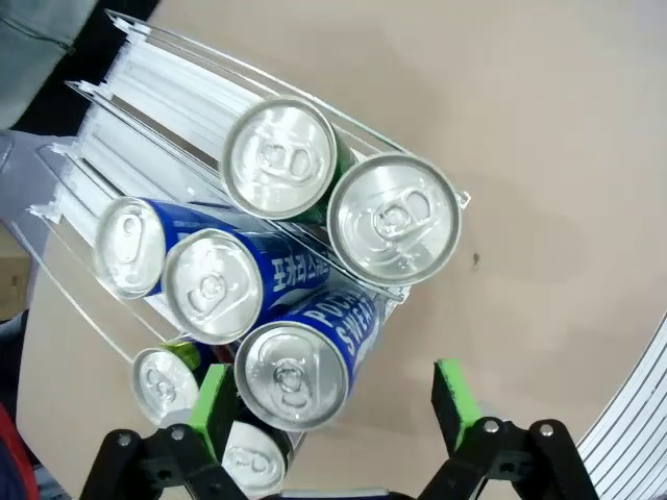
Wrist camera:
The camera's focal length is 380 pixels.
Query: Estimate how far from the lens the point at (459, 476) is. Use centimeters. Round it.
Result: 8 centimeters
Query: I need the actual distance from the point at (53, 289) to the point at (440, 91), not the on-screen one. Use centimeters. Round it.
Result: 47 centimeters
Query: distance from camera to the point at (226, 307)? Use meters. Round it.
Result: 0.16 meters
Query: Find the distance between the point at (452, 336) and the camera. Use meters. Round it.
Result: 0.28 meters
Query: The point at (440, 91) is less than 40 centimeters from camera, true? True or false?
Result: true
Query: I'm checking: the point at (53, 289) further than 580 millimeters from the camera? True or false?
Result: false
